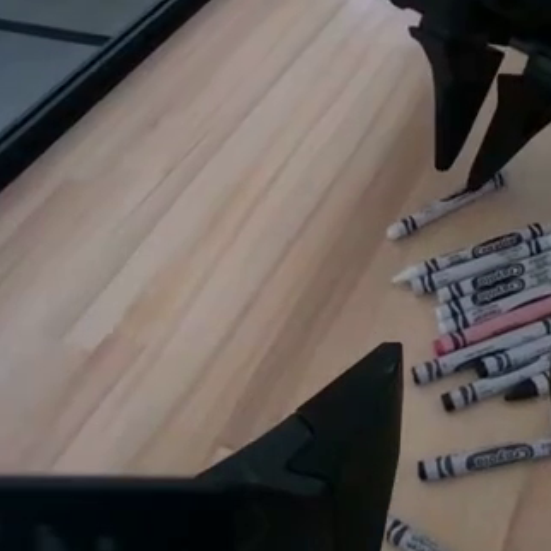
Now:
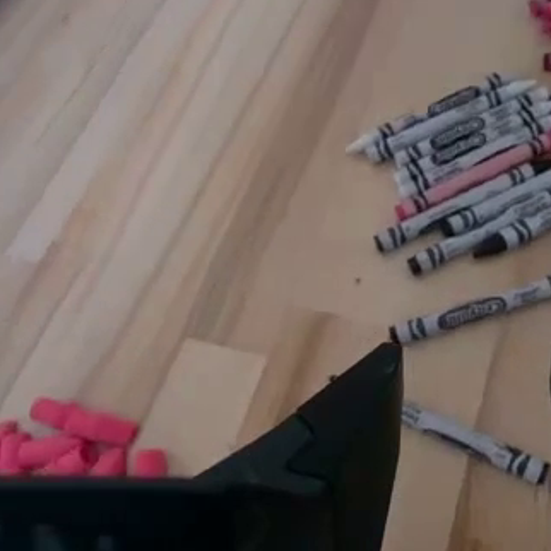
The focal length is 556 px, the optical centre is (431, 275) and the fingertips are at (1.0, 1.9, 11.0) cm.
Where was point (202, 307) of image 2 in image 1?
[238, 418]
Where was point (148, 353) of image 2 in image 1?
[184, 452]
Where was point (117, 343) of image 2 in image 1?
[156, 437]
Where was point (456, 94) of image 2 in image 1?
[499, 239]
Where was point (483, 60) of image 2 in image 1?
[527, 209]
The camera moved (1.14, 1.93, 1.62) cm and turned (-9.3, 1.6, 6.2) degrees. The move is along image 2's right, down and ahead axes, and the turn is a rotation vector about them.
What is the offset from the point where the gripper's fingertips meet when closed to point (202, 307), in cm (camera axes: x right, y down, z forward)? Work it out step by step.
In image 1: (238, 418)
Lens distortion: small
Corrected for the turn = (238, 418) rotated by (9.3, -1.6, -6.2) degrees = (238, 346)
Shift in y = 346 - 307 = 39 px
Pixels from centre = 346 - 275 = 71 px
Depth = (focal length * move down - pixels from centre * move ahead) / shift = (556 * 1.93 - 71 * 1.62) / 39 = (1073.08 - 115.02) / 39 = 958.06 / 39 = 24.6 cm
Right of the camera = (x - centre x) * depth / focal length = (202 - 431) * 24.6 / 556 = -10.1 cm
Down from the camera = (y - centre y) * depth / focal length = (307 - 275) * 24.6 / 556 = 1.4 cm
From the fingertips = (right, down, depth) - fingertips = (-10.1, 1.4, 24.6) - (1.0, 1.9, 11.0) = (-11.1, -0.5, 13.6) cm
Would the fingertips close on that exact spot? no
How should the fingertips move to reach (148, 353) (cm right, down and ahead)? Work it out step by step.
In image 1: (184, 452)
Lens distortion: small
Corrected for the turn = (184, 452) rotated by (9.3, -1.6, -6.2) degrees = (191, 384)
Shift in x = 191 - 148 = 43 px
Pixels from centre = 191 - 431 = -240 px
Depth = (focal length * move right - pixels from centre * move ahead) / shift = (556 * 1.14 - (-240) * 1.62) / 43 = (633.84 - (-388.8)) / 43 = 1022.64 / 43 = 23.8 cm
Right of the camera: about -12.3 cm
Down from the camera: about 3.4 cm
From the fingertips = (right, down, depth) - fingertips = (-12.3, 3.4, 23.8) - (1.0, 1.9, 11.0) = (-13.3, 1.5, 12.8) cm
Would the fingertips close on that exact spot? no
